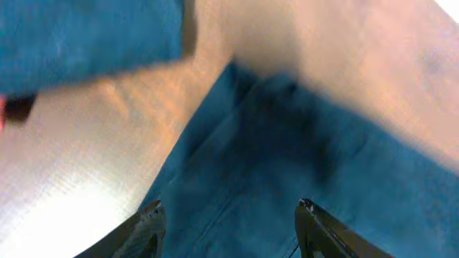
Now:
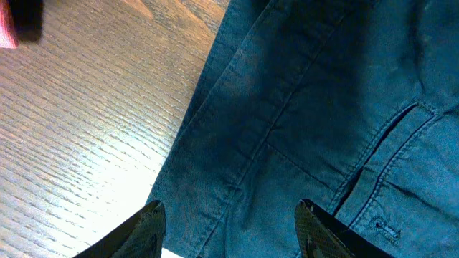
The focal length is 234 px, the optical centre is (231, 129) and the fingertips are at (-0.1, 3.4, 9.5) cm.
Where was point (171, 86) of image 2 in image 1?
[138, 167]
